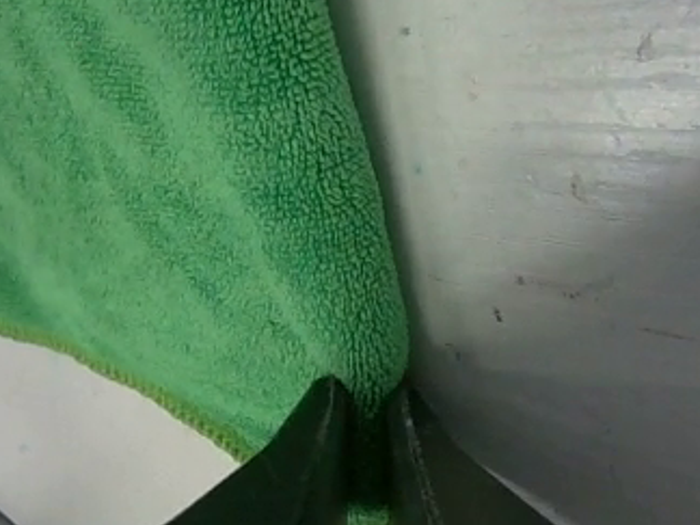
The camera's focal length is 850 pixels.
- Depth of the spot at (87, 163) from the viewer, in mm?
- 173 mm.
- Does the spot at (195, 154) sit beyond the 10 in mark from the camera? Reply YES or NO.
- NO.
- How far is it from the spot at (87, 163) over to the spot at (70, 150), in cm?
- 0.6 cm.
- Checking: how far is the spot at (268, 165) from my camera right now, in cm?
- 13.2 cm.
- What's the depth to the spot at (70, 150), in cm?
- 17.6 cm.
